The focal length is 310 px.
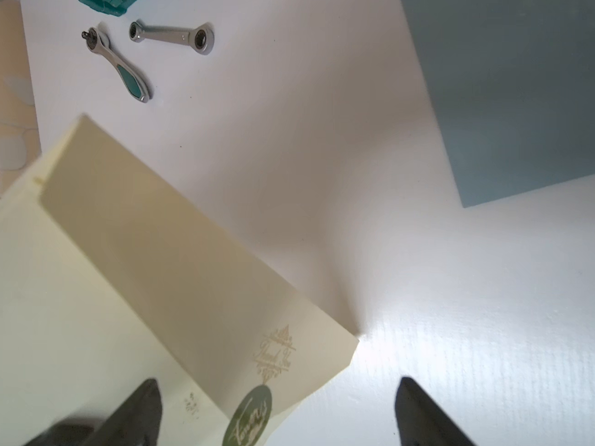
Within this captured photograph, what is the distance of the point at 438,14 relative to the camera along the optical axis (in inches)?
7.61

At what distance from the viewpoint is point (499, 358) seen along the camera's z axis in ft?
0.634

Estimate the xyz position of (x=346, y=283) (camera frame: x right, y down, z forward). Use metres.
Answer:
(0.037, 0.043, 0.239)

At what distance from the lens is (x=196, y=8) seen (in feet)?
0.970

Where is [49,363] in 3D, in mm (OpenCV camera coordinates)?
(-73, 38, 84)

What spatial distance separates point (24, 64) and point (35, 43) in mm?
87

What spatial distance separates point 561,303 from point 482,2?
160 millimetres

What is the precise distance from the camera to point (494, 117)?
18.4 cm

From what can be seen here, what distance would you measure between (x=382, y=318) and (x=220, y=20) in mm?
280

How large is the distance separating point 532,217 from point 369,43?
0.465ft

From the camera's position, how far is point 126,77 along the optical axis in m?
0.353

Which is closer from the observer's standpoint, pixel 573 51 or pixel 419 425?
pixel 419 425

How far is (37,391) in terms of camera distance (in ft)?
0.290

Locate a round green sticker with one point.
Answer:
[250, 422]

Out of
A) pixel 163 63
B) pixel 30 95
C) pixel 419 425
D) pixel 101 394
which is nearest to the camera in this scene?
pixel 419 425

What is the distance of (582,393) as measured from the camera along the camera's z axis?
0.576 feet

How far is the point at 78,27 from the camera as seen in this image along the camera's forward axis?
0.425m

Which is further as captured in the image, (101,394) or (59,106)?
(59,106)
